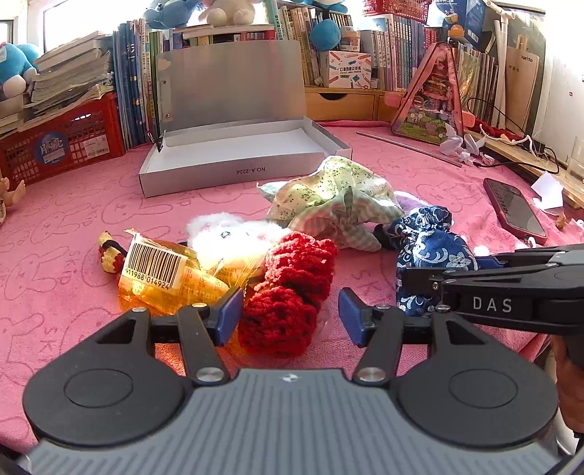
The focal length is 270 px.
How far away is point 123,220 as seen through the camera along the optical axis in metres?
0.287

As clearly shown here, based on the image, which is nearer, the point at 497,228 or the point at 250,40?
the point at 497,228

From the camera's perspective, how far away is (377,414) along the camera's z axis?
0.150 feet

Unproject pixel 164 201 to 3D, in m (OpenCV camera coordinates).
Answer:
(-0.162, -0.037, 0.321)

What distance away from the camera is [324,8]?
51.4cm

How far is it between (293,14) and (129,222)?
0.596 m

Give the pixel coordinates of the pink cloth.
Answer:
(55, 219)

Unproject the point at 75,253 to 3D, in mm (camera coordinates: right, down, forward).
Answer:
(-243, 26, 236)

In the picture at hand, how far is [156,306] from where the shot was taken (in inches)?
6.12

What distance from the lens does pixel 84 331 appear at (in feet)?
0.527

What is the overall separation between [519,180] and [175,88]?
2.417 feet

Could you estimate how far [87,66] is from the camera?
0.360 m

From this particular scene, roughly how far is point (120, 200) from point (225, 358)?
0.286 meters

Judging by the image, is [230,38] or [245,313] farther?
[230,38]

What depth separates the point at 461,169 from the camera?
43.6cm

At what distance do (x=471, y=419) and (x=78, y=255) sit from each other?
1.100ft

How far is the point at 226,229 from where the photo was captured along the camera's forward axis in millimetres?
208

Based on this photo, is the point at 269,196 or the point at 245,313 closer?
the point at 245,313
